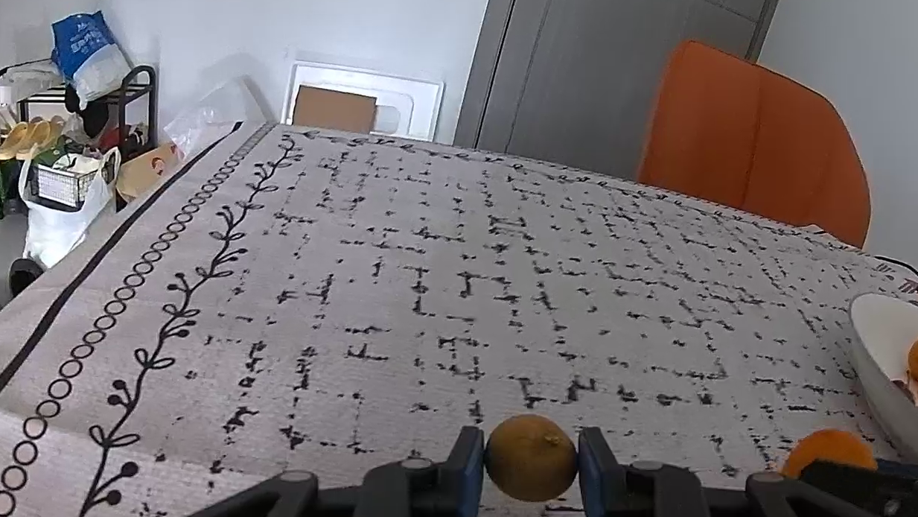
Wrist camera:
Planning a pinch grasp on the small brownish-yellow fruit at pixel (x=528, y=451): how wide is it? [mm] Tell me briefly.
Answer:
It's about 23 millimeters across.
